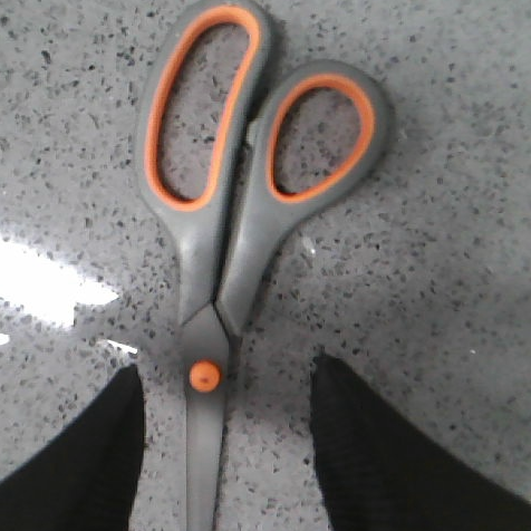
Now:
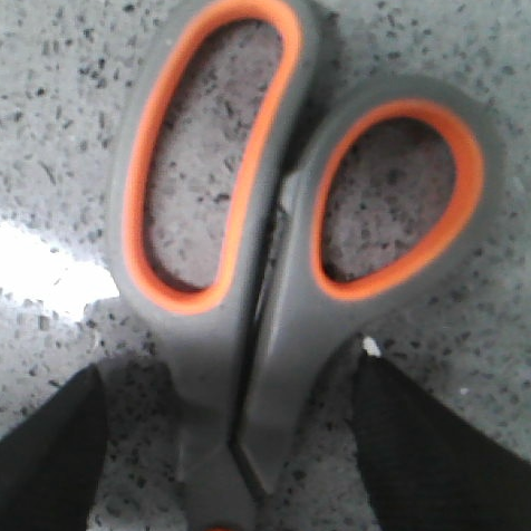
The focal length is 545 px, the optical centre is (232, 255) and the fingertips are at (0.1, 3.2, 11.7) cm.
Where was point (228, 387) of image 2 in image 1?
[212, 261]
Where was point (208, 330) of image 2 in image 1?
[199, 222]
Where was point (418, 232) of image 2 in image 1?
[338, 164]
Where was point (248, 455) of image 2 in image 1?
[225, 308]
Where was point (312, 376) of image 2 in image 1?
[267, 255]
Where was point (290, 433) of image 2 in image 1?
[252, 296]
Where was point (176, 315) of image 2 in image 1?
[178, 211]
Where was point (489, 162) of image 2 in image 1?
[381, 117]
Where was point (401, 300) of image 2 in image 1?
[323, 203]
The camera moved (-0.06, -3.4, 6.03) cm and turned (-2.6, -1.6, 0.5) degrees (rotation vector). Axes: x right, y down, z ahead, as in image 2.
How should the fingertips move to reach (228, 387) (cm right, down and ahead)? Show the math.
Match in image 1: (212, 261)
Lens distortion: small
With the camera's turn undone = (212, 261) rotated by (2.6, 1.6, -0.5) degrees = (227, 236)
Shift in y = 236 − 387 = -151 px
Pixels from centre = 236 − 255 = -19 px
Depth = (focal length × move down − pixels from centre × move ahead) / shift = (545 × (-3.4) − (-19) × 6.03) / (-151) = (-1853 − (-114.57)) / (-151) = -1738.43 / (-151) = 11.5 cm
Right of the camera = (x − centre x) × depth / focal length = (228 − 232) × 11.5 / 545 = -0.1 cm
Down from the camera = (y − centre y) × depth / focal length = (387 − 255) × 11.5 / 545 = 2.8 cm
Offset = (right, down, depth) − fingertips = (-0.1, 2.8, 11.5) − (0.1, 3.2, 11.7) = (-0.2, -0.4, -0.2) cm
If I closed now, would that point be between the fingertips? yes
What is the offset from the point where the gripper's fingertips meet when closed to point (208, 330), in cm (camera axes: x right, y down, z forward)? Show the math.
Match in image 1: (199, 222)
Lens distortion: small
With the camera's turn undone = (199, 222) rotated by (2.6, 1.6, -0.5) degrees = (214, 197)
Shift in y = 197 − 330 = -133 px
Pixels from centre = 197 − 255 = -58 px
Depth = (focal length × move down − pixels from centre × move ahead) / shift = (545 × (-3.4) − (-58) × 6.03) / (-133) = (-1853 − (-349.74)) / (-133) = -1503.26 / (-133) = 11.3 cm
Right of the camera = (x − centre x) × depth / focal length = (208 − 232) × 11.3 / 545 = -0.5 cm
Down from the camera = (y − centre y) × depth / focal length = (330 − 255) × 11.3 / 545 = 1.6 cm
Offset = (right, down, depth) − fingertips = (-0.5, 1.6, 11.3) − (0.1, 3.2, 11.7) = (-0.6, -1.6, -0.4) cm
If I closed now, would that point be between the fingertips? maybe
